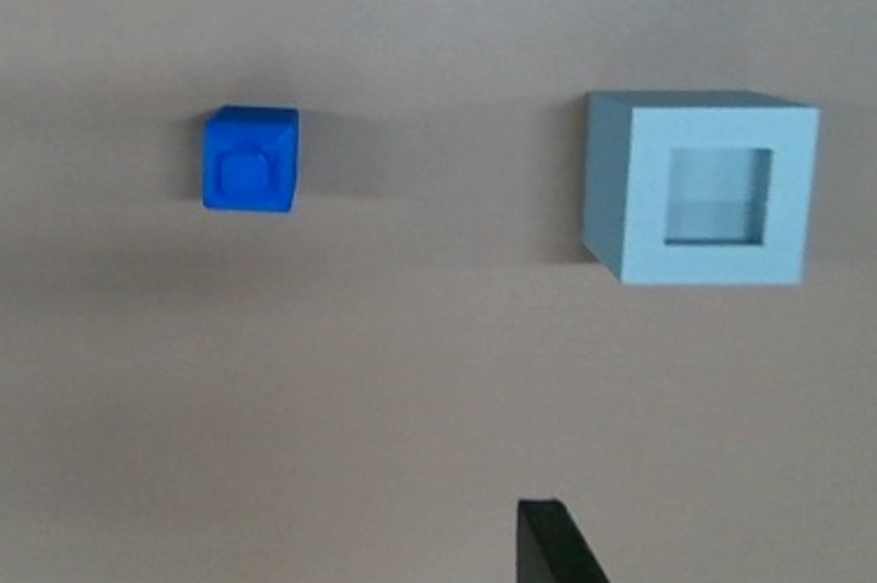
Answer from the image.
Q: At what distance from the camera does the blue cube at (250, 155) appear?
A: I'd estimate 45.0 centimeters.
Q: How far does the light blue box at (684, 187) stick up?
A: It stands 8.0 centimeters high.
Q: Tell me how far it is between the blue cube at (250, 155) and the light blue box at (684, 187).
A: ~21.9 centimeters
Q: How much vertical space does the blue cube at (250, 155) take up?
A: It's 7.7 centimeters tall.
